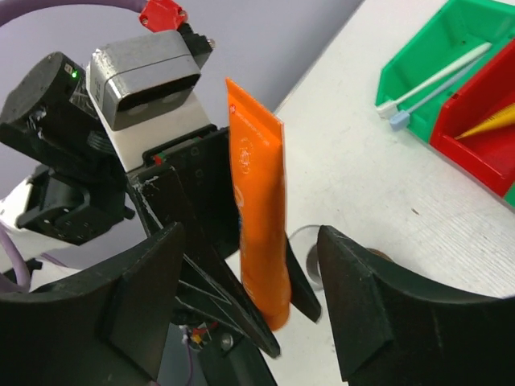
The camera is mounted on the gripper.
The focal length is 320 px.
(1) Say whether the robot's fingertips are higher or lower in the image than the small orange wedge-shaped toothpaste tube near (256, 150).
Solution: lower
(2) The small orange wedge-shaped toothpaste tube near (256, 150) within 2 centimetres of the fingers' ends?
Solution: nope
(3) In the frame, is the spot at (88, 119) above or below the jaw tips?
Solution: above
